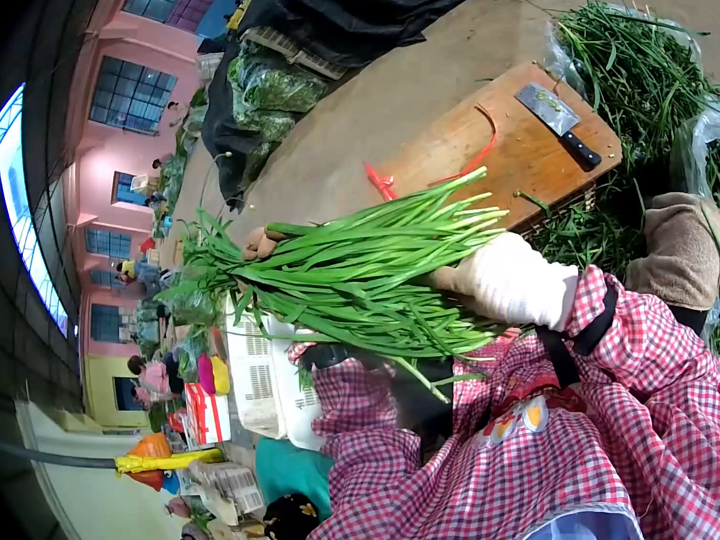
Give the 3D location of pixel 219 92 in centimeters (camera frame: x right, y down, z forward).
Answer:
(-104.3, -123.9, 163.7)

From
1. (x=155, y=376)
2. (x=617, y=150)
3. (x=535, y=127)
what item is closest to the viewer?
(x=617, y=150)

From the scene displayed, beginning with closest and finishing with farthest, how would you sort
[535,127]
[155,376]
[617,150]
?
[617,150]
[535,127]
[155,376]

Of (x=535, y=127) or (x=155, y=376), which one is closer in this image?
(x=535, y=127)

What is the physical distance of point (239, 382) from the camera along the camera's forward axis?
1.243 metres

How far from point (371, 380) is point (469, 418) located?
8.21 inches

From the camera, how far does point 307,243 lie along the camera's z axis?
1.019ft

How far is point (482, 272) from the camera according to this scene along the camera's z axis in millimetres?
248

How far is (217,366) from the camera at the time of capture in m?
2.090

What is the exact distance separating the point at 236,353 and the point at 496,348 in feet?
3.803

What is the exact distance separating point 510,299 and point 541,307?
30 millimetres

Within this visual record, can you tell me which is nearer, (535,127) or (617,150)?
(617,150)

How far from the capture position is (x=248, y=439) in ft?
6.353

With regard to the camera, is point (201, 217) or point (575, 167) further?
point (575, 167)

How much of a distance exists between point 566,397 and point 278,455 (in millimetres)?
992

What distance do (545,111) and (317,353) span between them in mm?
649

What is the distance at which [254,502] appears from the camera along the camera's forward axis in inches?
64.99

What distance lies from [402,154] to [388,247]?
55.2 centimetres

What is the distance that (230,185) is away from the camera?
6.936ft

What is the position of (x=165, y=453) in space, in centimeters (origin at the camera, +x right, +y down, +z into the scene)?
(-177.2, 157.9, 178.0)

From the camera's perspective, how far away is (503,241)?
263 mm

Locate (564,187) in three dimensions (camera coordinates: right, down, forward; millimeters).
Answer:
(391, -163, 454)

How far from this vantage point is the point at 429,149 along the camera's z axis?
696mm
